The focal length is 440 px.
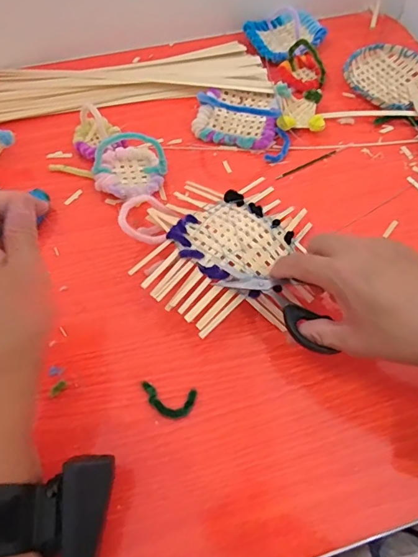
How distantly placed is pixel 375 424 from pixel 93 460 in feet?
0.700

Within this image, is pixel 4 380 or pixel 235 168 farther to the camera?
pixel 235 168

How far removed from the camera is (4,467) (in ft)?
0.847

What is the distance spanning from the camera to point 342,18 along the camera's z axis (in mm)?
591

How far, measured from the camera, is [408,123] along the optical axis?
0.497 m

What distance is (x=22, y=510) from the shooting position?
257mm

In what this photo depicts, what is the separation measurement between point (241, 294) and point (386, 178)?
23.1 centimetres

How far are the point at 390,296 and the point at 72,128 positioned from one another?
1.302ft

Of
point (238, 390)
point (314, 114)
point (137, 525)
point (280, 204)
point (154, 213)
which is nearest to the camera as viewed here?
point (137, 525)

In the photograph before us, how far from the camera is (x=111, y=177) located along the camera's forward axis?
453 mm

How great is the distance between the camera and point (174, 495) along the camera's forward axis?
31.9 centimetres

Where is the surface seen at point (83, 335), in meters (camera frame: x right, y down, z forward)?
(-0.108, 0.049, 0.383)

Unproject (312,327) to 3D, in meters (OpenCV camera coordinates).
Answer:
(0.077, 0.036, 0.323)

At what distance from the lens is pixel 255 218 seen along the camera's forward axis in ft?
1.304

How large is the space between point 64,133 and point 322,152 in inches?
11.42

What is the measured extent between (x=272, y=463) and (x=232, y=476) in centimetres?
3.2

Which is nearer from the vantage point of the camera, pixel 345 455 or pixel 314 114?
pixel 345 455

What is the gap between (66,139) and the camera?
0.494 metres

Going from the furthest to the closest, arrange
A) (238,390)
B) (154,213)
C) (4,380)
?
(154,213) > (238,390) > (4,380)

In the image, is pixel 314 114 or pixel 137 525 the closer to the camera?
pixel 137 525

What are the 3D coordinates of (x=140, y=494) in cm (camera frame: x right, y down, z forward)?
(-4.9, 15.6, 32.1)

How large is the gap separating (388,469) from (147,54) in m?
0.545

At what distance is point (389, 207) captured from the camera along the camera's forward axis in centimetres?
44.7
